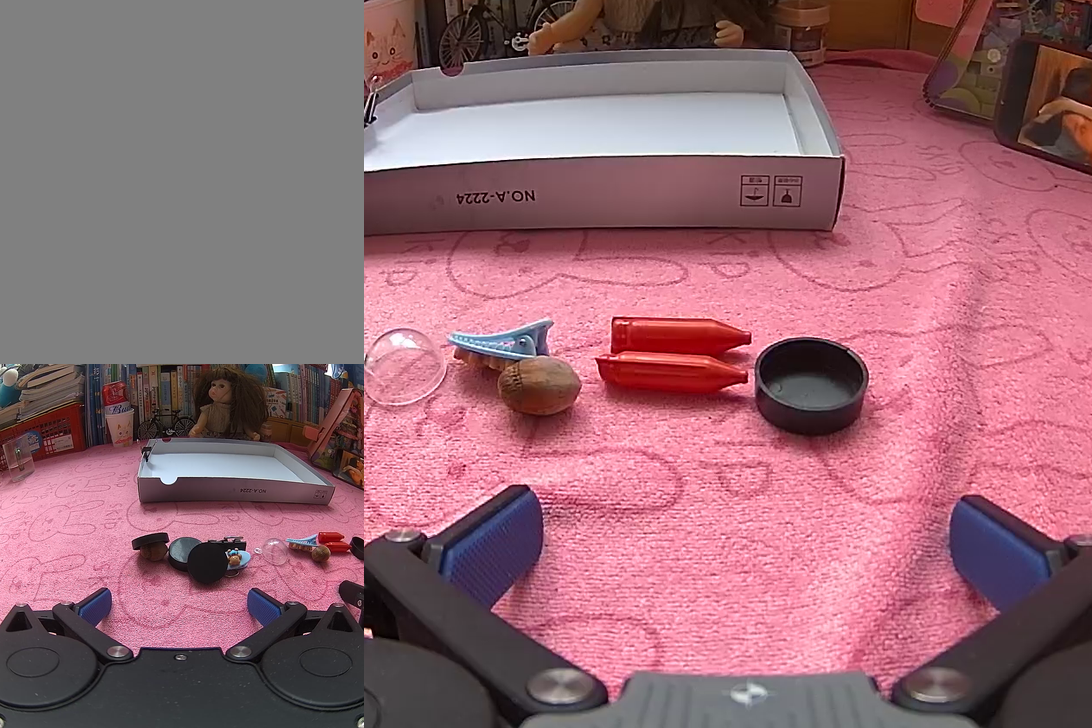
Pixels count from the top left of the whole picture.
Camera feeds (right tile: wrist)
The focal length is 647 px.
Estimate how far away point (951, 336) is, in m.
0.224
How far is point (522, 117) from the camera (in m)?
0.415
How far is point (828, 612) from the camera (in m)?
0.139
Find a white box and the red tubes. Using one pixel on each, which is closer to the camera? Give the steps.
White box: at (553, 198), depth: about 26.7 cm
Red tubes: at (673, 358), depth: about 19.6 cm
Depths: 19.6 < 26.7
Closer: red tubes
